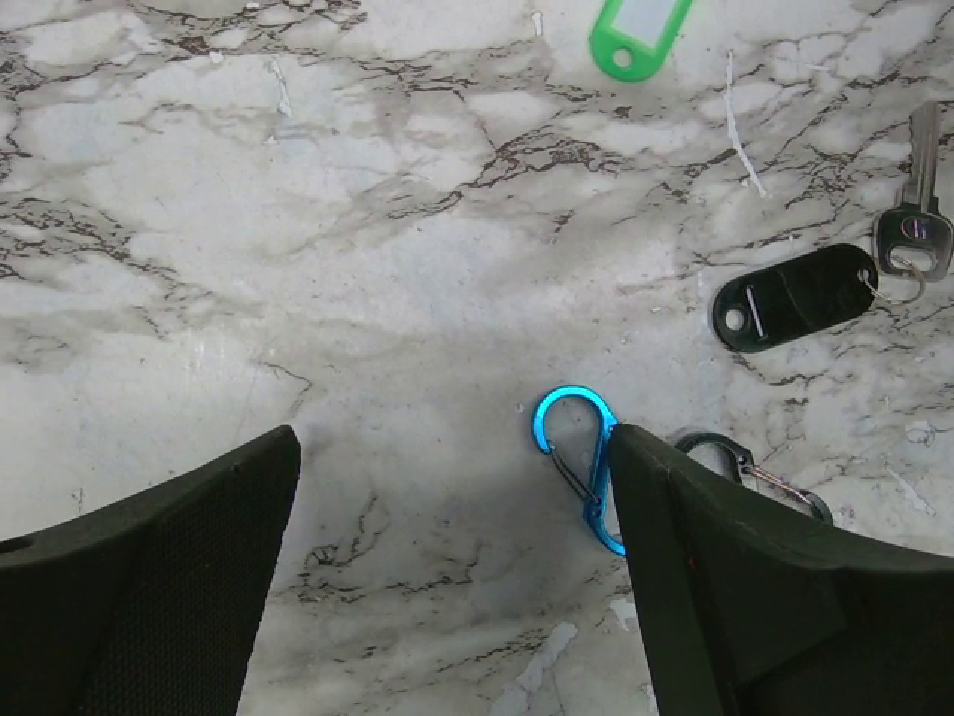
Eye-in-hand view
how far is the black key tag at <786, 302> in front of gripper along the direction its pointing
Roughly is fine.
roughly 4 centimetres

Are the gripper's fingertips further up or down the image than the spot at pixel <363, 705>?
up

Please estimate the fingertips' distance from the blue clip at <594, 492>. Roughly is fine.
roughly 4 centimetres

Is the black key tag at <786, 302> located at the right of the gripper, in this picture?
yes

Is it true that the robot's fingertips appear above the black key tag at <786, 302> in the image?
no

